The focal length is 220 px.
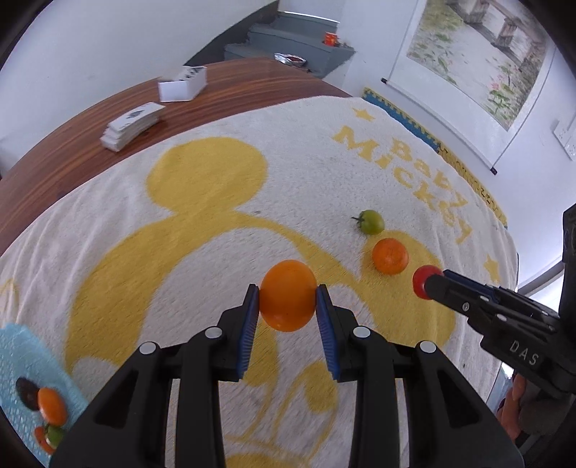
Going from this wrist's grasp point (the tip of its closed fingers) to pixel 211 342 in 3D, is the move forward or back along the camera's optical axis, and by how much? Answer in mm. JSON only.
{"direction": "back", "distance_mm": 58}

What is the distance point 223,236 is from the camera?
0.210 m

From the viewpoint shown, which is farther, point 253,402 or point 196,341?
point 253,402

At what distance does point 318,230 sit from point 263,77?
0.469m

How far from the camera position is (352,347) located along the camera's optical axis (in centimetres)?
7.3

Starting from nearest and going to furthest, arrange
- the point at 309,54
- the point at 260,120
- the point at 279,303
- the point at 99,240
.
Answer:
the point at 279,303 → the point at 99,240 → the point at 260,120 → the point at 309,54

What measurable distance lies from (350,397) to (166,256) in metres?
0.209

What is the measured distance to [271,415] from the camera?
0.133 m

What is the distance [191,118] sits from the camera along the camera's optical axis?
318mm

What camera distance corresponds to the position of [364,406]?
45 millimetres

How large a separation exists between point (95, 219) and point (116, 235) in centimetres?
4.8

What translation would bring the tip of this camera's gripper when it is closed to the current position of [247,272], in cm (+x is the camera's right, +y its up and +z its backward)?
(-3.4, 0.2, -6.5)

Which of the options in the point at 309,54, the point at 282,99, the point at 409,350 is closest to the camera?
the point at 409,350

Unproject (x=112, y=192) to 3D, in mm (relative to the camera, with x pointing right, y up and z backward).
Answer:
(-218, 55, -212)

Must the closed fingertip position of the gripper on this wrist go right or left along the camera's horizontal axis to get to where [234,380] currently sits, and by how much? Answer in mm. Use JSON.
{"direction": "left", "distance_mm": 18}

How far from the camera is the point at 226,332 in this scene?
0.260 ft

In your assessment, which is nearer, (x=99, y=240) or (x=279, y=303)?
(x=279, y=303)

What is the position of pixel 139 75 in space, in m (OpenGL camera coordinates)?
(-1.081, 1.197, -1.038)

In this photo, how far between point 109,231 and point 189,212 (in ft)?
0.320

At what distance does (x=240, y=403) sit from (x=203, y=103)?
0.458 meters

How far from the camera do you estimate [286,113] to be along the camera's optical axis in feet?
1.151

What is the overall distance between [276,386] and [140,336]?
0.122 m

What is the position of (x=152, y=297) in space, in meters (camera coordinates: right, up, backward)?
(-0.118, -0.054, -0.166)

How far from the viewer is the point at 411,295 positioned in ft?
0.680

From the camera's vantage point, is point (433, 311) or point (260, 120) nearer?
point (433, 311)

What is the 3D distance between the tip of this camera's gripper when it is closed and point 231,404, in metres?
0.105

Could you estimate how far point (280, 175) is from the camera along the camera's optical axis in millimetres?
265
